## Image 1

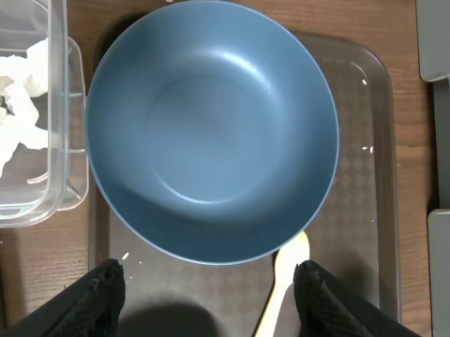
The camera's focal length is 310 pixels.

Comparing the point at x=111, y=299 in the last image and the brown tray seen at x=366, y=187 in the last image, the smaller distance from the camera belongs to the point at x=111, y=299 in the last image.
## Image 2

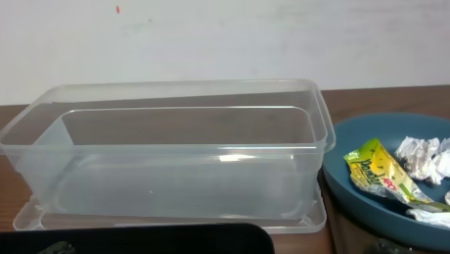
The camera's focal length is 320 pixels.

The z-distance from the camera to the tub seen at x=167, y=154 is 270mm.
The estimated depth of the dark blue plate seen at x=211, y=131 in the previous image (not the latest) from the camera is 276mm.
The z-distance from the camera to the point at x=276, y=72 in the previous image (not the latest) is 276mm.
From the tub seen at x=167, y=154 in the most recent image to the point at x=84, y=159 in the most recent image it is 85mm.
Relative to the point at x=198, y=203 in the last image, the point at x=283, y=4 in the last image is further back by 229mm.
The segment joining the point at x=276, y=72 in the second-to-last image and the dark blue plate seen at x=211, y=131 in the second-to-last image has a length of 78mm.
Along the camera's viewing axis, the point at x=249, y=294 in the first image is 280mm out.
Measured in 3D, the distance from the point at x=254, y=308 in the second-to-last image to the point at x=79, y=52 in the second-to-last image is 271mm.
